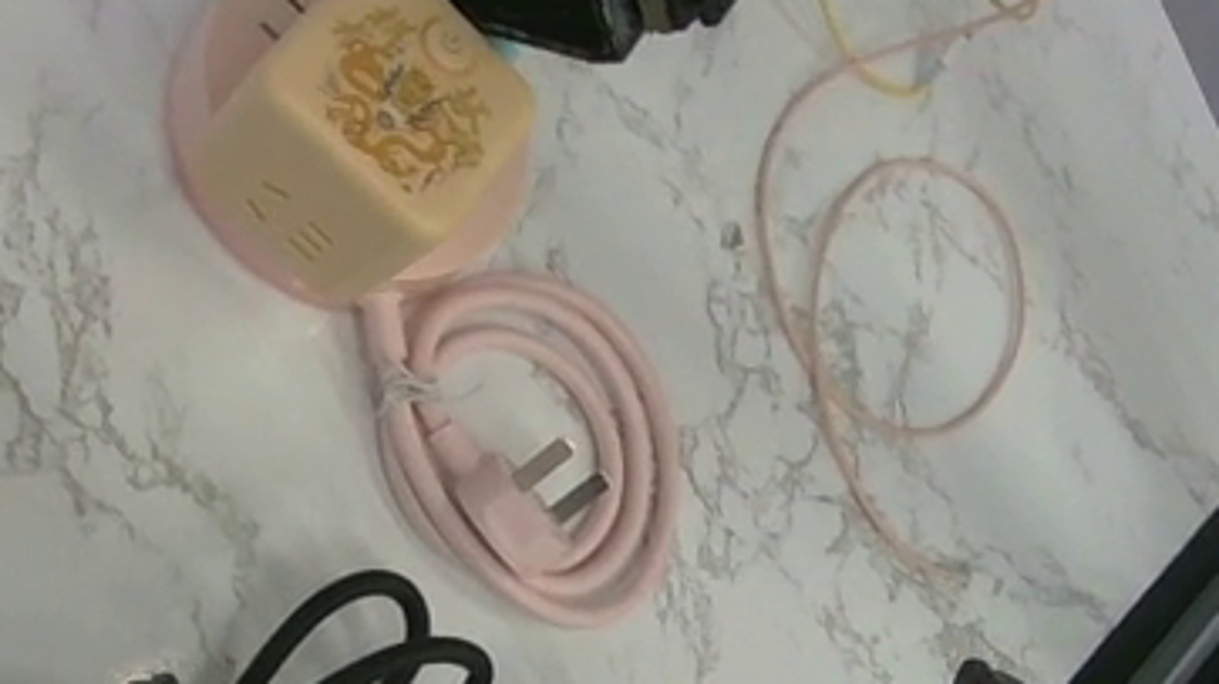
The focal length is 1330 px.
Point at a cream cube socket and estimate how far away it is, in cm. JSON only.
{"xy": [368, 146], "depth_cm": 29.8}
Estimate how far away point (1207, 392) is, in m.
0.639
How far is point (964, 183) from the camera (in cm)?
55.9
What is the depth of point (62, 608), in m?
0.330
